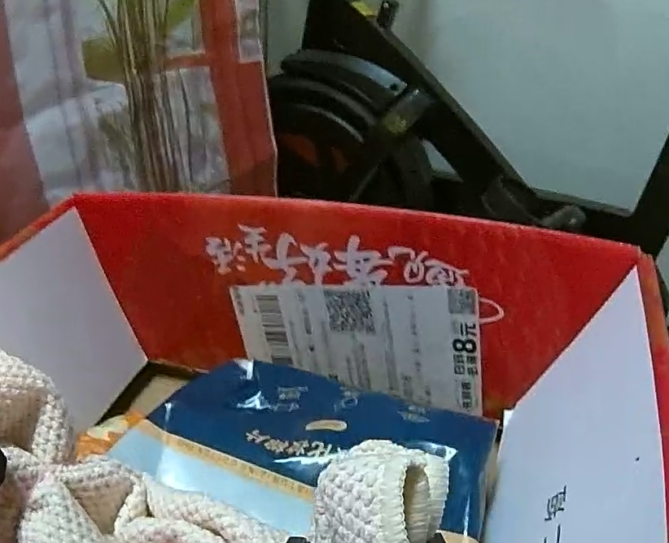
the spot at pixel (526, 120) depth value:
1.092 m.
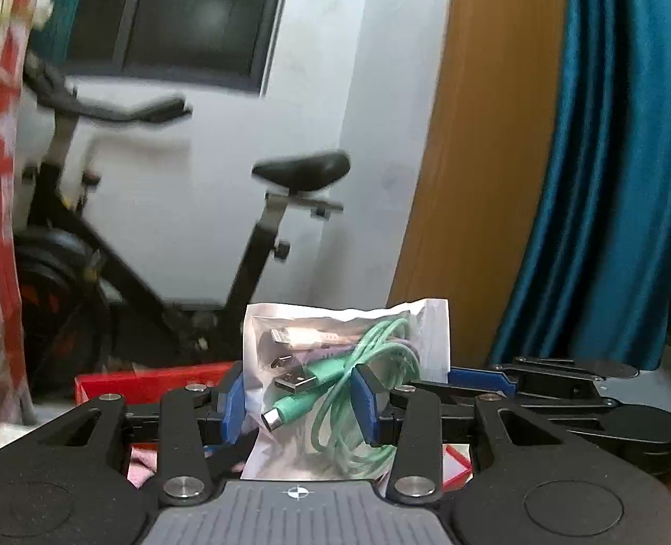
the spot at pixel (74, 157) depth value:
0.989 m.
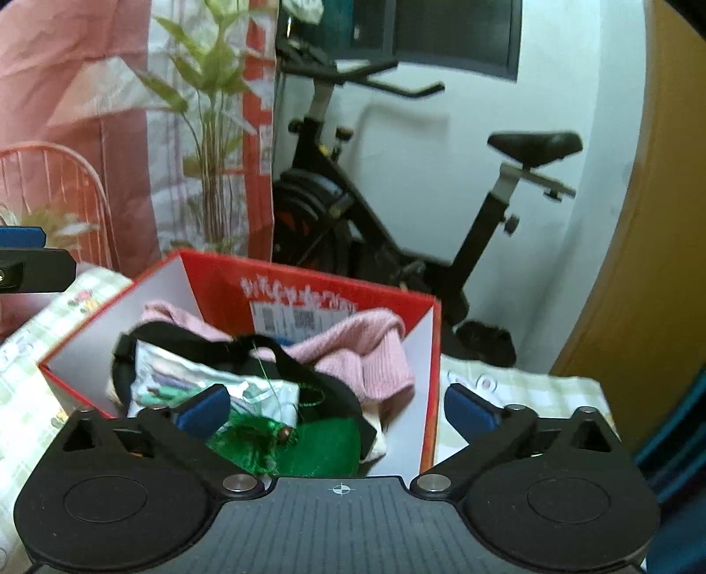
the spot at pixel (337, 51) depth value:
1.103 m.
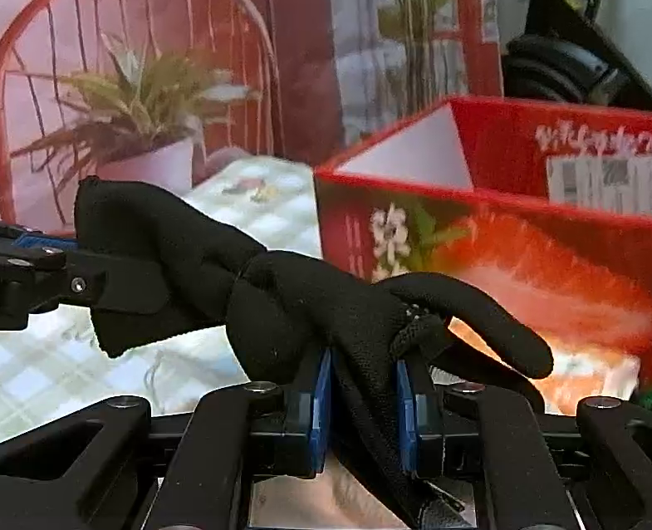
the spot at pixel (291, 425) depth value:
0.094 m.
